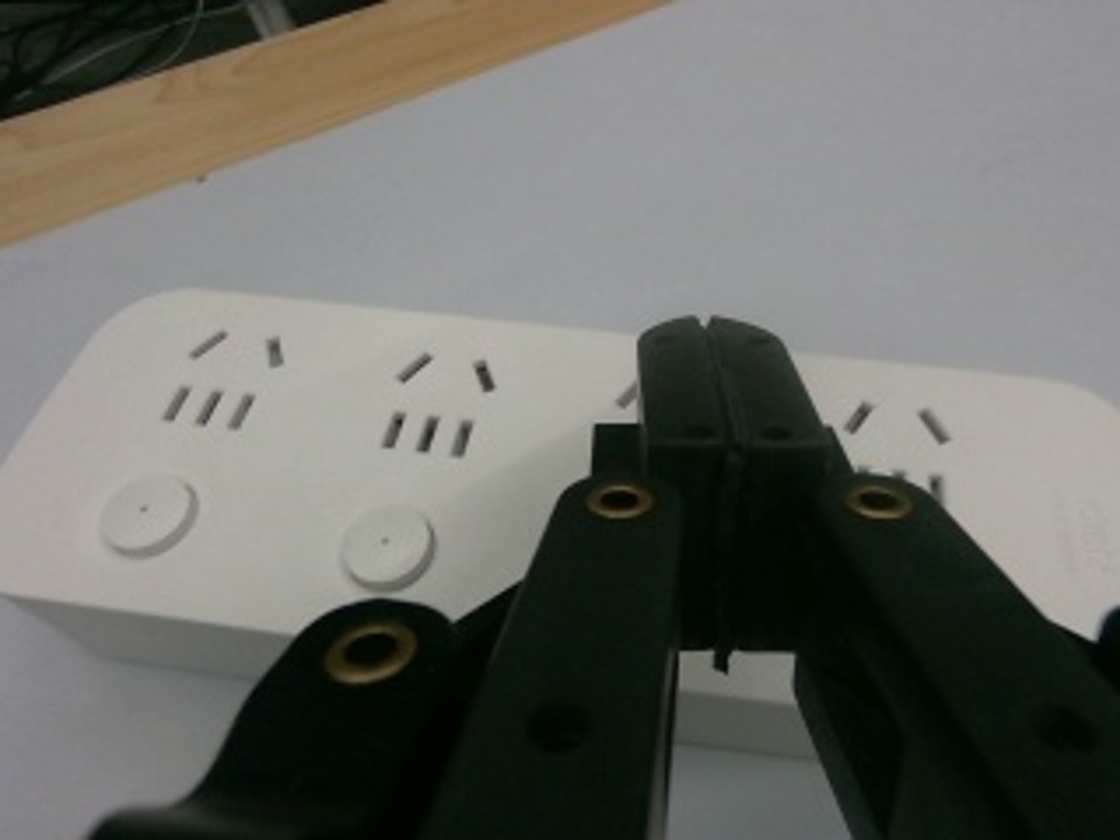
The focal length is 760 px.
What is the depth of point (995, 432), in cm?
13.7
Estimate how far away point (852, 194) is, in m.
0.224
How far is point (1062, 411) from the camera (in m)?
0.140
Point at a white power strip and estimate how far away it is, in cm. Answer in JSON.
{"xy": [288, 460], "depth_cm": 13.4}
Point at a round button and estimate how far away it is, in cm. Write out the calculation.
Position in the image: (390, 537)
Endpoints: (356, 580), (420, 515)
Span in the image = sqrt((420 - 356)^2 + (580 - 515)^2) = 91 px
Real span ≈ 1.4 cm
Distance = focal length * real span / span in the image = 760 * 1.4 / 91 = 11.7 cm
